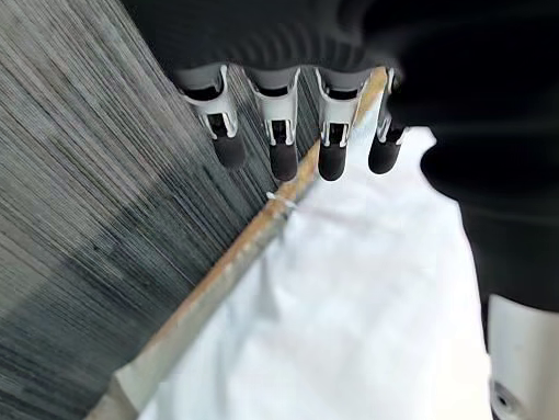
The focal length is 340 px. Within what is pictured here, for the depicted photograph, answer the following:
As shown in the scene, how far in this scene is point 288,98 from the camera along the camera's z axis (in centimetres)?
13.9

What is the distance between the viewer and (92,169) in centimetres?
58.5

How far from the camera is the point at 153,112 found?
61.5cm

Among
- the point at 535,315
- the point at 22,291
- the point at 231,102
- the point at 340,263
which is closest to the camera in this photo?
the point at 535,315

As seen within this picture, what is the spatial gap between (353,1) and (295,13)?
0.01 m

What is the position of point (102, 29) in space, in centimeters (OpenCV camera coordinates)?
(-25.3, -25.9, 53.6)

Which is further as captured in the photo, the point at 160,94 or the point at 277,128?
the point at 160,94

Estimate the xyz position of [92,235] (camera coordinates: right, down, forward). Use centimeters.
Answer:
(-32.1, 4.5, 61.7)

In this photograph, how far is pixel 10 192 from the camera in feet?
1.74

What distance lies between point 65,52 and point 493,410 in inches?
24.52

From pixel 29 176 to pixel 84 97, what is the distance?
0.14 m

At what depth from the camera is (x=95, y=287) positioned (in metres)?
0.65

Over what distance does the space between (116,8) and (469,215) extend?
0.61 metres

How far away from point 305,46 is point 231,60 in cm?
1.8

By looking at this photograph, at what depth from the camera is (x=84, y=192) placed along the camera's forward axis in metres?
0.59

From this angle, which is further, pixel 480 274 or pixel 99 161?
pixel 99 161

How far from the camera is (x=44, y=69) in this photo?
1.675ft

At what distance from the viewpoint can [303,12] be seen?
0.205 feet

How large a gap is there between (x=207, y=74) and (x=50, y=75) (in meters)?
0.54

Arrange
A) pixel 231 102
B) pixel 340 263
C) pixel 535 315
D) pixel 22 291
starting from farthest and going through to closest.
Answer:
1. pixel 22 291
2. pixel 340 263
3. pixel 231 102
4. pixel 535 315

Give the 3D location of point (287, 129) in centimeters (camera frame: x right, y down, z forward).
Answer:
(0.4, -3.7, 16.2)

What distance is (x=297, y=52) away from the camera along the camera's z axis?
72mm

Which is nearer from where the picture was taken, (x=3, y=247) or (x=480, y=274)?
(x=480, y=274)
